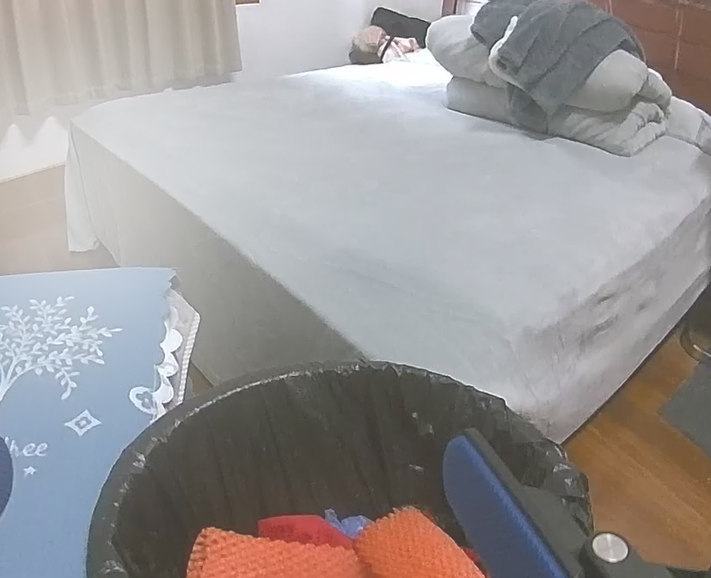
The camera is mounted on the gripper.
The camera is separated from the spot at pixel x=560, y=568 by 7.3 centimeters.
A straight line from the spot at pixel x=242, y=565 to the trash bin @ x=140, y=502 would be 8.6 centimeters long.
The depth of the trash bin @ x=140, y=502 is 32.6 centimeters.
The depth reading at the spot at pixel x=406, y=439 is 45.4 centimeters.
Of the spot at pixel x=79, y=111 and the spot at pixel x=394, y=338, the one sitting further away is the spot at pixel x=79, y=111.
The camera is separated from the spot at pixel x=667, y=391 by 119.1 centimeters.
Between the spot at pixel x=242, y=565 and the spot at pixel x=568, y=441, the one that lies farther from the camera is the spot at pixel x=568, y=441.
